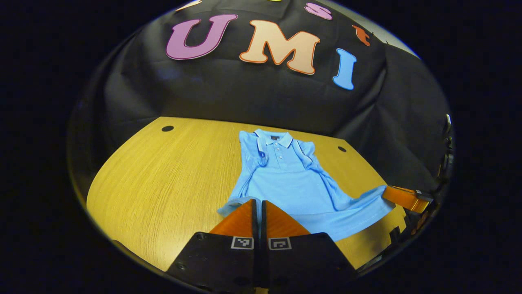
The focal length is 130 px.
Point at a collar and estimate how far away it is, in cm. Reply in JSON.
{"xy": [285, 140], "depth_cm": 49.4}
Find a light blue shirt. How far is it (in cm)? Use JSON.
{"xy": [285, 179], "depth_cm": 32.0}
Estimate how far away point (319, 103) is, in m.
0.55
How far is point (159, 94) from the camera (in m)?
0.42
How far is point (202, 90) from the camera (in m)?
0.46
